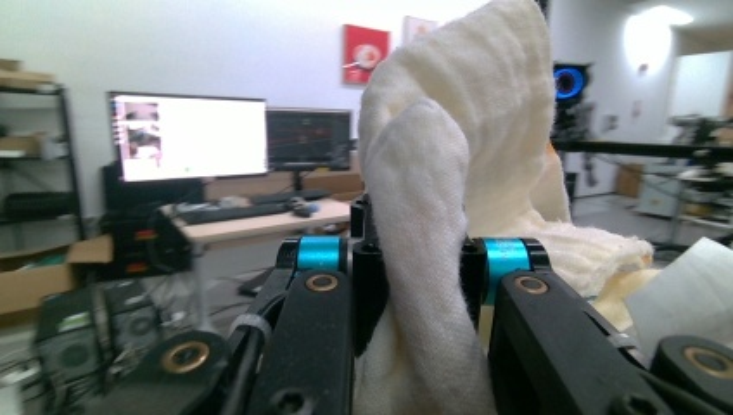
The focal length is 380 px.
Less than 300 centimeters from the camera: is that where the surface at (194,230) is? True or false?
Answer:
True.
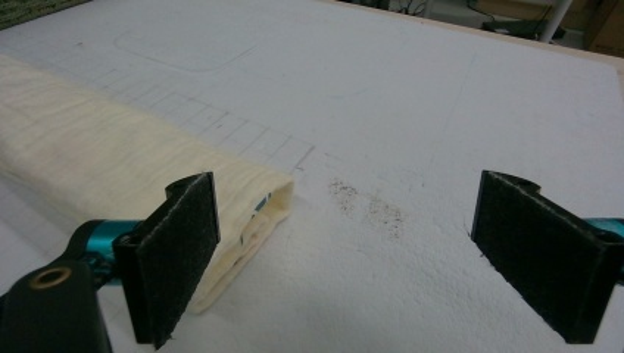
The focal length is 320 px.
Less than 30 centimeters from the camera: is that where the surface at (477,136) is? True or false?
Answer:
True.
